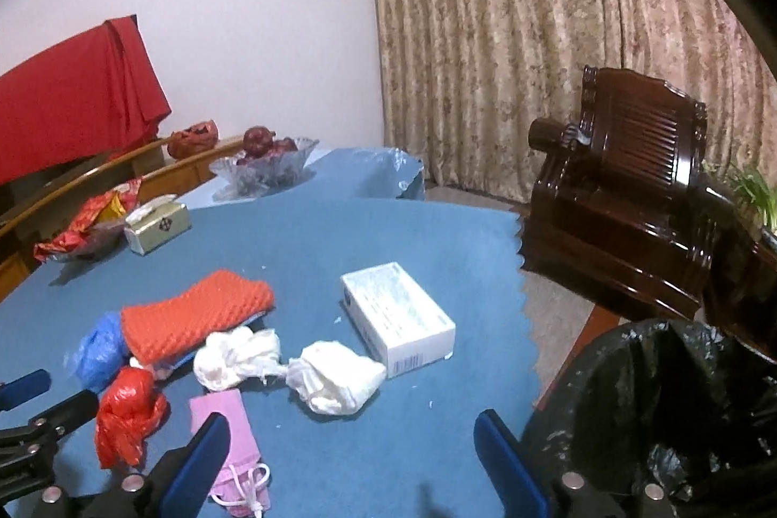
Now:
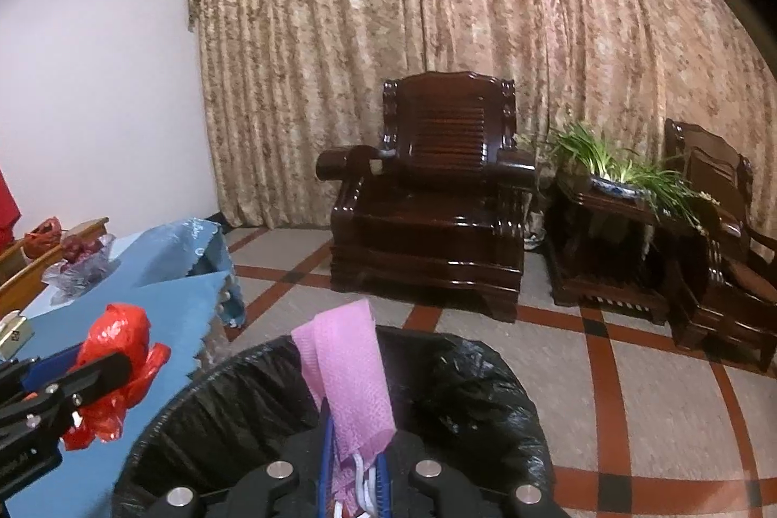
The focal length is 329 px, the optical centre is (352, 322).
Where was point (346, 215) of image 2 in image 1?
[549, 191]
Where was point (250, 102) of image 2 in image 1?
[434, 52]
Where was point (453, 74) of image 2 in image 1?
[649, 79]
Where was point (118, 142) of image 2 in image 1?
[286, 63]
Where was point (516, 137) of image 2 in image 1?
[704, 162]
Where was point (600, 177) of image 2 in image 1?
[771, 231]
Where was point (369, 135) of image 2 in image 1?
[560, 115]
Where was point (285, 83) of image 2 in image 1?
[474, 42]
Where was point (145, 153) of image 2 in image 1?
[315, 80]
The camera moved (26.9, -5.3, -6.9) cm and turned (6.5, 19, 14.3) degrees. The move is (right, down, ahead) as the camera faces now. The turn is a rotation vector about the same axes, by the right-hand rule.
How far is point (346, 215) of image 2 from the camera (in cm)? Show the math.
Same point in image 1: (549, 191)
Lens distortion: too large to triangulate
Depth by eye ≈ 128.0 cm
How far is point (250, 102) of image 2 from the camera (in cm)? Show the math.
Same point in image 1: (434, 52)
Lens distortion: too large to triangulate
Depth by eye ≈ 191.9 cm
